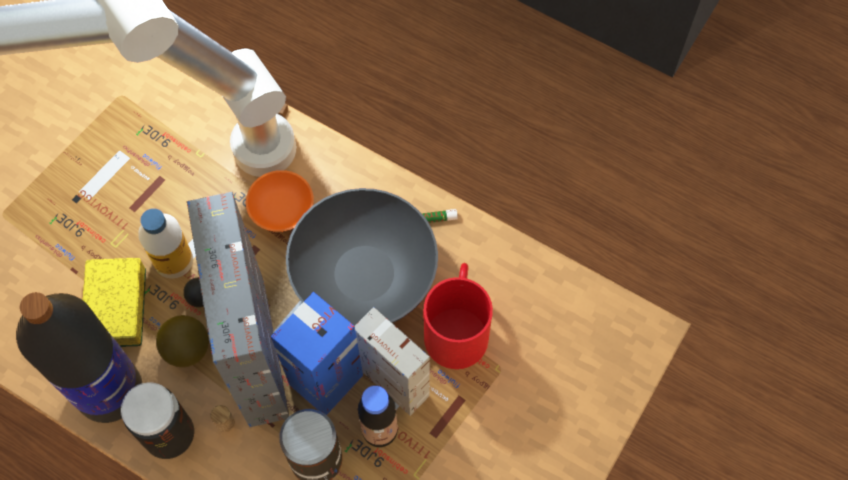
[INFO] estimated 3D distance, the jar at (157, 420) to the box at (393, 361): 0.28m
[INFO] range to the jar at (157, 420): 1.36m
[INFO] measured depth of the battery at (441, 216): 1.59m
